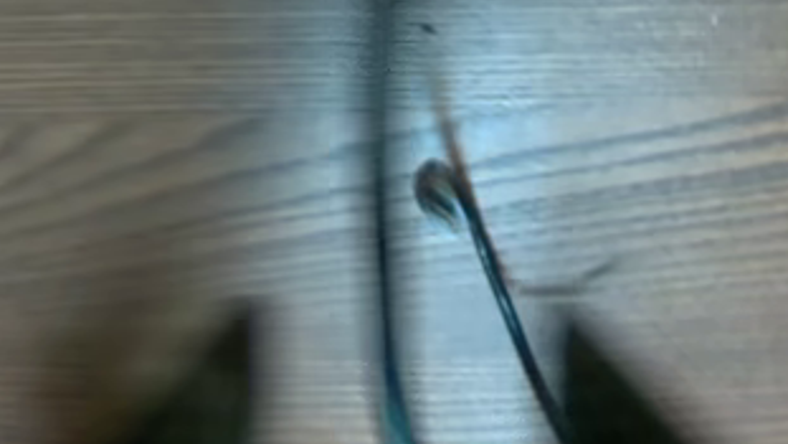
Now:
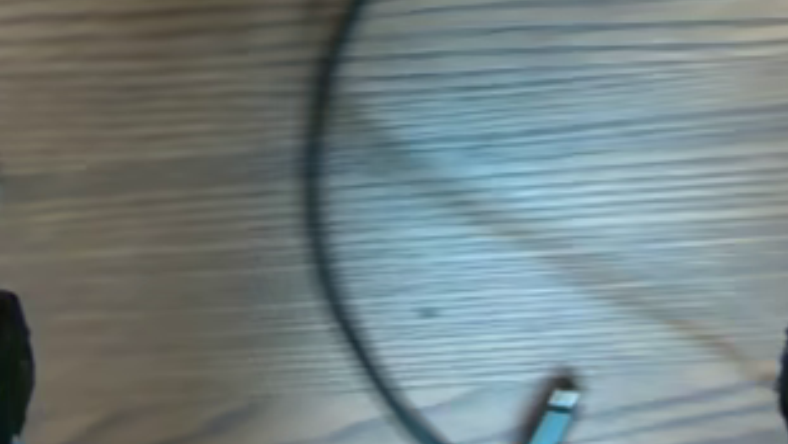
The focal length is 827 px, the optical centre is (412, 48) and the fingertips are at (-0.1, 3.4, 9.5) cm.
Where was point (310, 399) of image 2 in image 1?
[307, 116]
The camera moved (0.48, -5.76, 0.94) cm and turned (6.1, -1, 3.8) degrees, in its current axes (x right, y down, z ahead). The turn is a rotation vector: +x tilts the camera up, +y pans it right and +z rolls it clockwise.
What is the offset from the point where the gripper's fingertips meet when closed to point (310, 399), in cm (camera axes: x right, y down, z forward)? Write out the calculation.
Match in image 1: (307, 116)
Lens distortion: small
Corrected for the turn = (307, 116) rotated by (-6.1, 1, -3.8) degrees = (328, 212)
Disparity in y = 212 − 399 = -187 px
Pixels from centre = 212 − 48 = 164 px
Depth = (focal length × move down − pixels from centre × move ahead) / disparity = (827 × (-5.76) − 164 × 0.94) / (-187) = (-4763.52 − 154.16) / (-187) = -4917.68 / (-187) = 26.3 cm
Right of the camera = (x − centre x) × depth / focal length = (310 − 412) × 26.3 / 827 = -3.2 cm
Down from the camera = (y − centre y) × depth / focal length = (399 − 48) × 26.3 / 827 = 11.2 cm
From the fingertips = (right, down, depth) − fingertips = (-3.2, 11.2, 26.3) − (-0.1, 3.4, 9.5) = (-3.1, 7.8, 16.8) cm
Between the fingers? no
